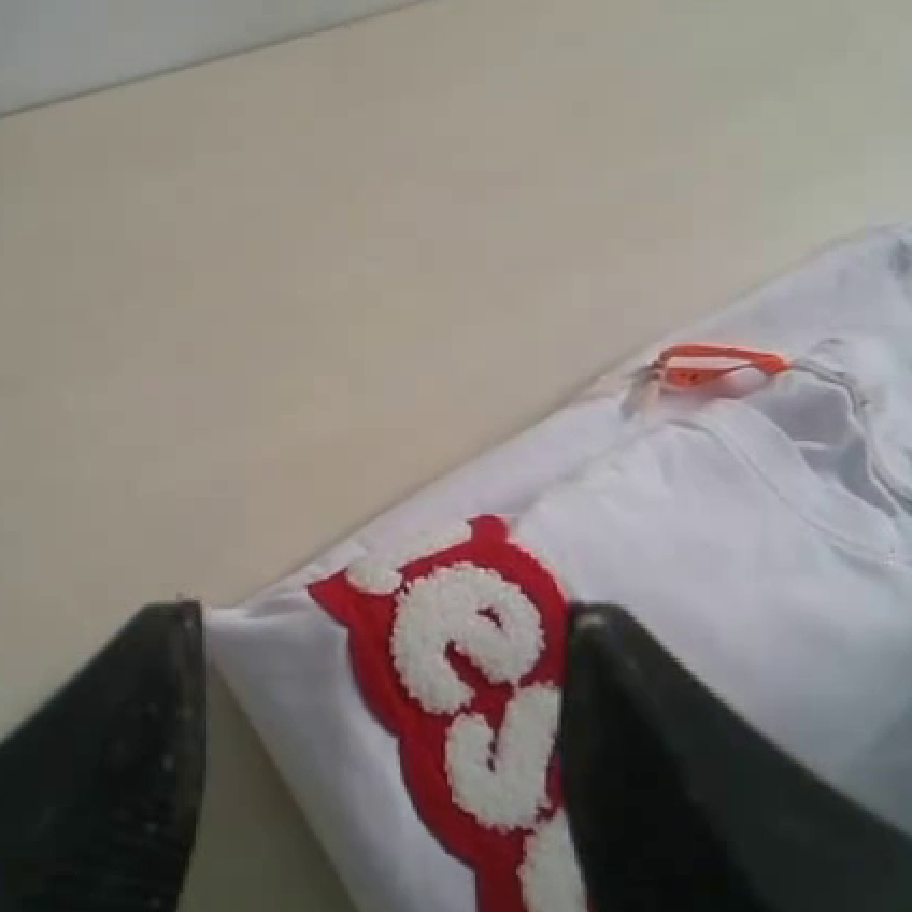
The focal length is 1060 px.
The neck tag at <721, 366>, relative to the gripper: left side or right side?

right

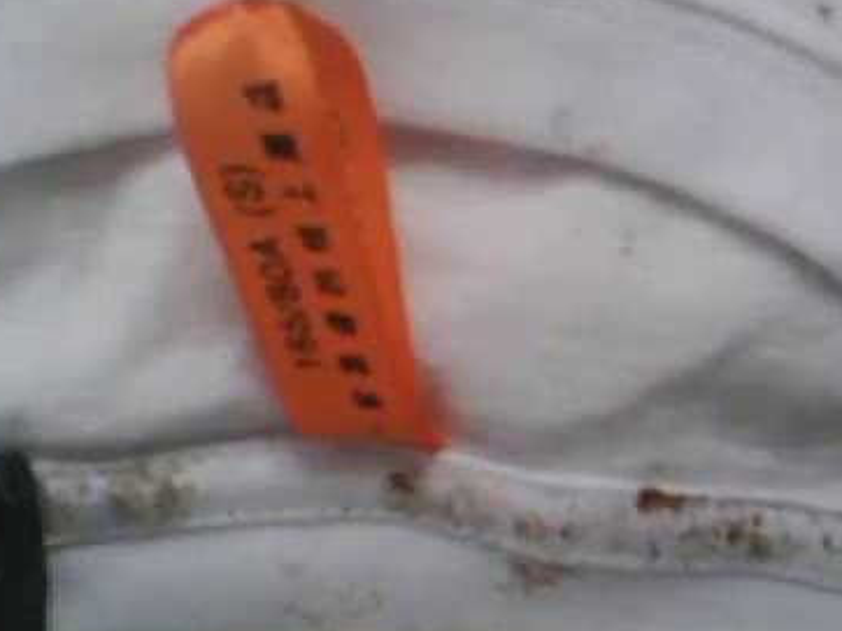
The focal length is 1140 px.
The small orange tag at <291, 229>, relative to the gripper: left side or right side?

left

